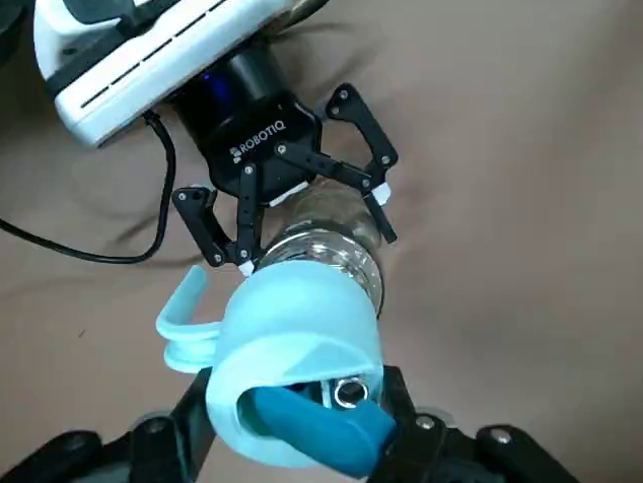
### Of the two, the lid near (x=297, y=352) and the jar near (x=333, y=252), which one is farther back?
the jar

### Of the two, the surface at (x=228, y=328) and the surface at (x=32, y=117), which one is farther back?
the surface at (x=32, y=117)

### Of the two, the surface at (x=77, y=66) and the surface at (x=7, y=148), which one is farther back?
the surface at (x=7, y=148)

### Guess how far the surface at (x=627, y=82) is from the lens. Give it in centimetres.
30.6 cm

